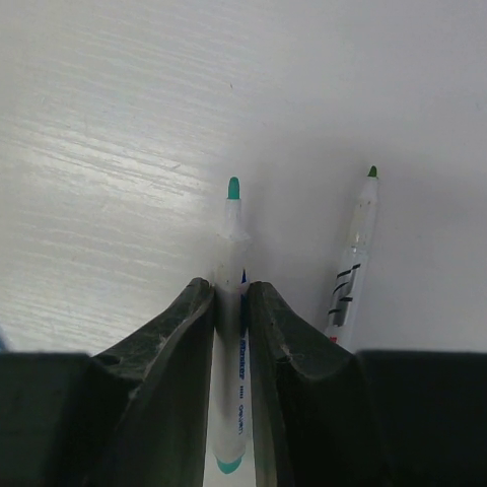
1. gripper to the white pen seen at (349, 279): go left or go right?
Right
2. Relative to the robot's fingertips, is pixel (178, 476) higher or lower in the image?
Lower
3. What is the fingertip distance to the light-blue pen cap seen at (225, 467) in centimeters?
Around 7.4 centimeters
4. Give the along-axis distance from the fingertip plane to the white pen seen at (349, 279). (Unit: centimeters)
Around 0.6 centimeters
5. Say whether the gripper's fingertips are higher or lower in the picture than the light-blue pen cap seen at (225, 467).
Higher
